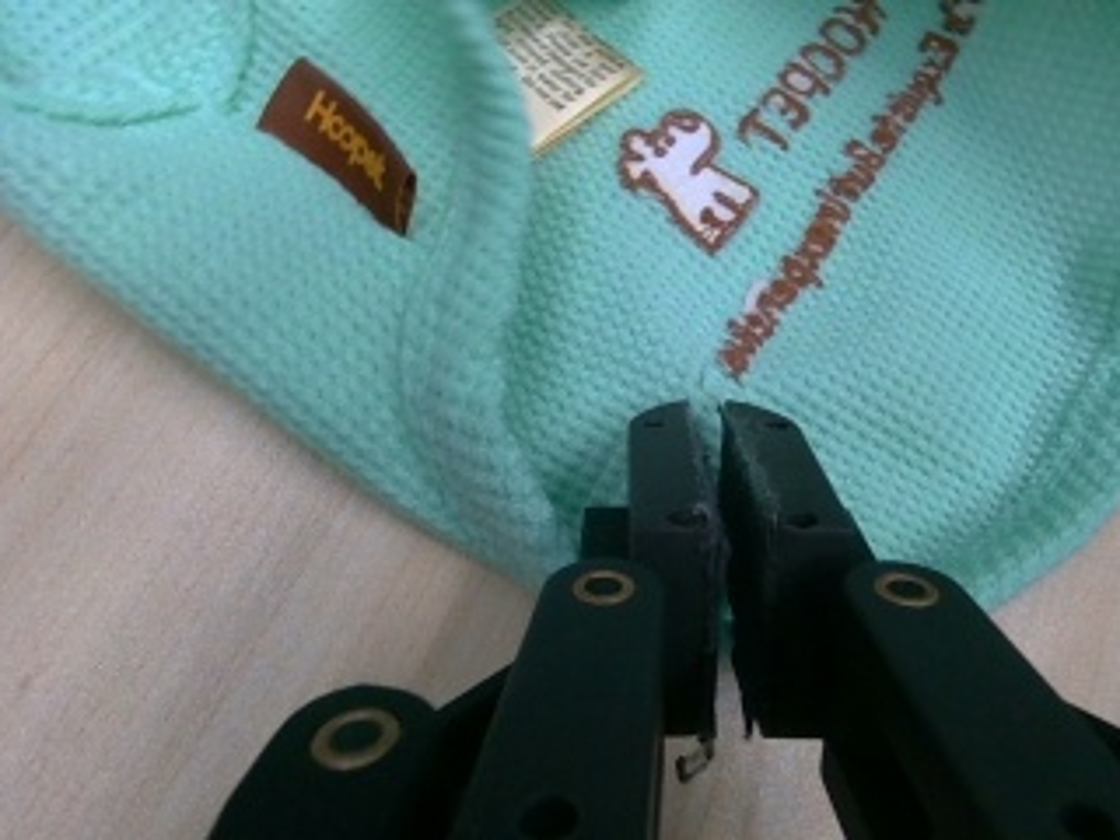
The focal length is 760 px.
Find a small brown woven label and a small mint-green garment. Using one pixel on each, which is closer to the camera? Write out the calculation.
Small brown woven label: pixel (316, 120), depth: about 10.1 cm
Small mint-green garment: pixel (890, 229), depth: about 12.1 cm
Comparison: 10.1 < 12.1
Closer to the camera: small brown woven label
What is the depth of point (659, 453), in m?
0.09
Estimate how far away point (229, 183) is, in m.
0.10
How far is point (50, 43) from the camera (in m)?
0.10
